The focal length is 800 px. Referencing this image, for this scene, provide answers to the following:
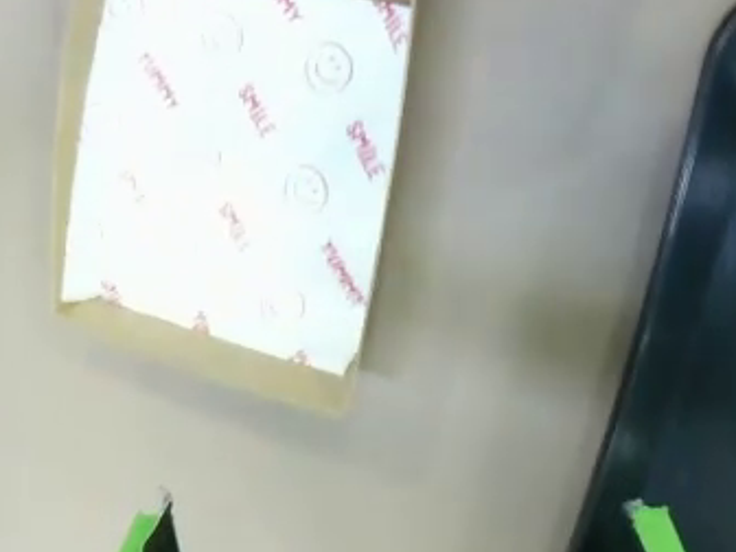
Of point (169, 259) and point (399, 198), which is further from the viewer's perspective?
point (169, 259)

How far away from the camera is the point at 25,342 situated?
34.9cm

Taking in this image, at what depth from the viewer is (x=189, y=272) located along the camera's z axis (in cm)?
30.2

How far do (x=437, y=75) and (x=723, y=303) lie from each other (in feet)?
0.383

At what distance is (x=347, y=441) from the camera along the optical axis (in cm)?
29.5

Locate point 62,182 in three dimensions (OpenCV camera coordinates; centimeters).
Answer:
(-11.7, -3.6, 28.8)

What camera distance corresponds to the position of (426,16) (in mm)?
249

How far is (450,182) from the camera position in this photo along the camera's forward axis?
258 millimetres

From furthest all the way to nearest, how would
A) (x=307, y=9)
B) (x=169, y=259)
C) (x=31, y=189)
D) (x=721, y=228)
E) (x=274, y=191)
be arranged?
(x=31, y=189) > (x=169, y=259) > (x=274, y=191) > (x=307, y=9) > (x=721, y=228)

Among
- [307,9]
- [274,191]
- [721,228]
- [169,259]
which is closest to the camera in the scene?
[721,228]

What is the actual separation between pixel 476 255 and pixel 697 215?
0.244ft

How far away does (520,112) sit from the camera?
0.803ft

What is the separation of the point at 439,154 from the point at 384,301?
0.181ft

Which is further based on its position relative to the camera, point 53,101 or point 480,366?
point 53,101

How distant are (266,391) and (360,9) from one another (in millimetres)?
138

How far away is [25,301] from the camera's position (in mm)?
343

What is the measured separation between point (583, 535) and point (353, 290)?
11.3 centimetres

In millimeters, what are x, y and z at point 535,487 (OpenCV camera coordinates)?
(59, 74, 269)

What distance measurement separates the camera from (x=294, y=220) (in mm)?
280

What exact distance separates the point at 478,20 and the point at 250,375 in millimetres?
150

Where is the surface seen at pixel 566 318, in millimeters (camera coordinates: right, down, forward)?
(65, 14, 254)

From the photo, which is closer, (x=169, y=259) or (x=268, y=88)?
(x=268, y=88)

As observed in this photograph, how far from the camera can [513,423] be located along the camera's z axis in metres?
0.268
